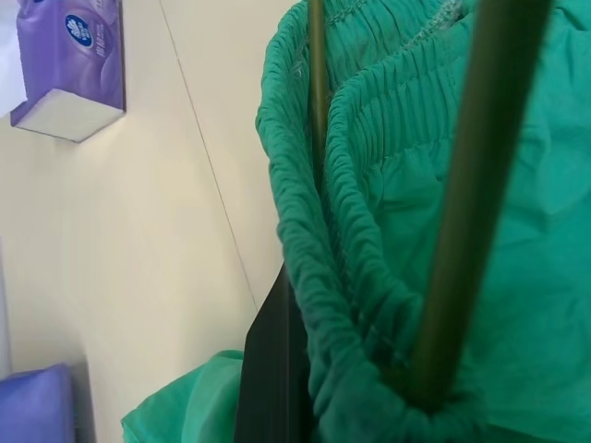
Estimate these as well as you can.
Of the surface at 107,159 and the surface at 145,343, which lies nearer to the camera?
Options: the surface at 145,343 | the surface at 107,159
the surface at 145,343
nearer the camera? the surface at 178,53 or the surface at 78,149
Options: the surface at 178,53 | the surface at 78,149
the surface at 178,53
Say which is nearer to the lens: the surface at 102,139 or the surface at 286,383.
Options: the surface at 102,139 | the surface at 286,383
the surface at 286,383
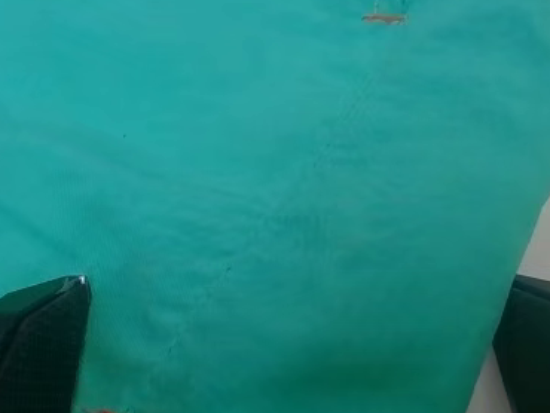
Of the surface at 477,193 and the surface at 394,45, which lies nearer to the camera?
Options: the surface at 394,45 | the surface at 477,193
the surface at 477,193
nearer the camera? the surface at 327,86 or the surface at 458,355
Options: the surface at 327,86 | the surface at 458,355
the surface at 458,355
